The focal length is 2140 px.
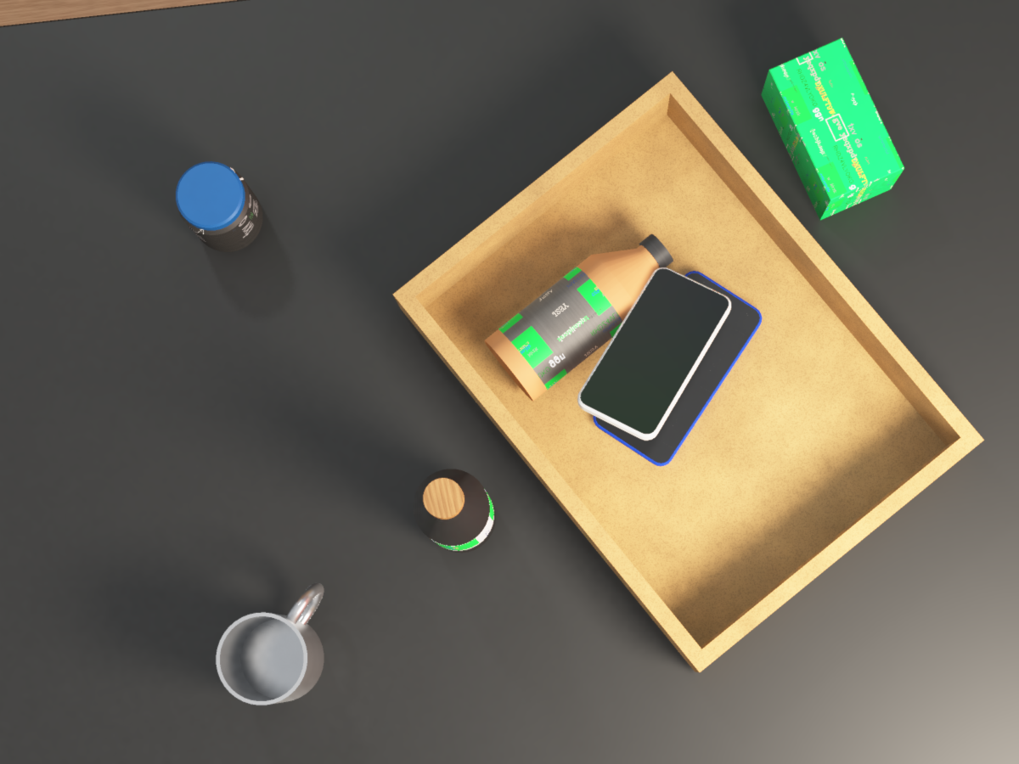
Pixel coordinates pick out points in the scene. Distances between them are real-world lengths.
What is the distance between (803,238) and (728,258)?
0.092 meters

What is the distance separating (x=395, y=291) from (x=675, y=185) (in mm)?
260

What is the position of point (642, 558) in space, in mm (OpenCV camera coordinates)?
(113, 149, 1816)

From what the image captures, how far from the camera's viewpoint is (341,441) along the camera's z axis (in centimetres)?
184.1

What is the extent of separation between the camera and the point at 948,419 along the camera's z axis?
68.90 inches

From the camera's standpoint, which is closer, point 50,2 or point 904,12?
point 904,12

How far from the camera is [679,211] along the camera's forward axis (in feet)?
6.079

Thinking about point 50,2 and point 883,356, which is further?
point 50,2

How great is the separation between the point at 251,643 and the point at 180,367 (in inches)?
9.70

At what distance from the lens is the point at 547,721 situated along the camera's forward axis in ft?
5.921

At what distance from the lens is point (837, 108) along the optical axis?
177.8 centimetres

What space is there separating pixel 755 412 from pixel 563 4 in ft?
1.304

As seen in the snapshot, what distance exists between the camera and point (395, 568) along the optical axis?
1.825 m

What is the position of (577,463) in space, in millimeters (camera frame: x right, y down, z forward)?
(58, 69, 1828)

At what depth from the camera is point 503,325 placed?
1.806m

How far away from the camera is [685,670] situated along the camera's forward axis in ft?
5.925
